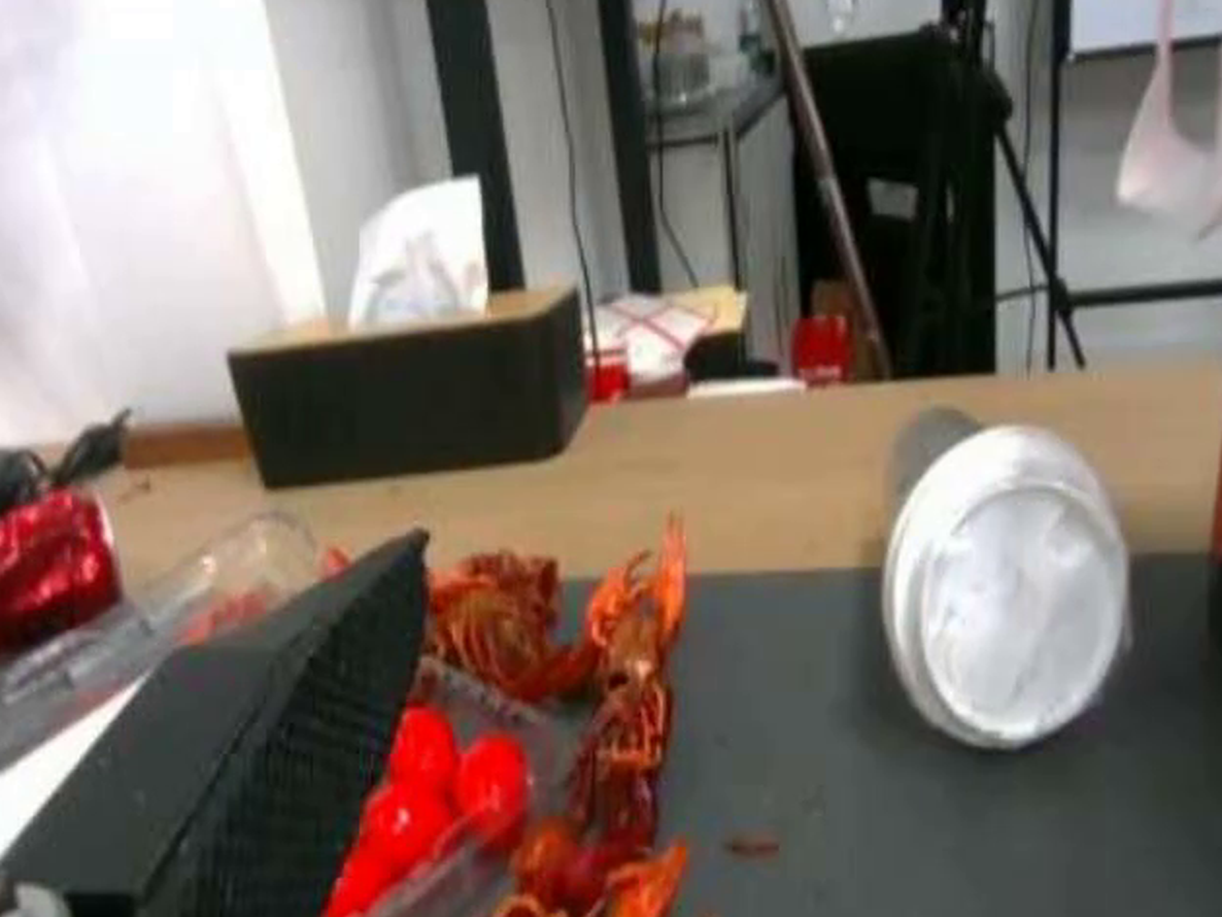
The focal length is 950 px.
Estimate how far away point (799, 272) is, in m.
2.77
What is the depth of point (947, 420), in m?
0.44
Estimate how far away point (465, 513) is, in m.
0.60
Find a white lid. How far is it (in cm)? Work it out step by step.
Location: (1007, 556)
Edge pixels: (884, 586), (1125, 586)
Apparent size = 1125 - 884 = 241 px
Actual size ≈ 8.4 cm
Depth = focal length * actual size / apparent size = 950 * 8.4 / 241 = 33.1 cm
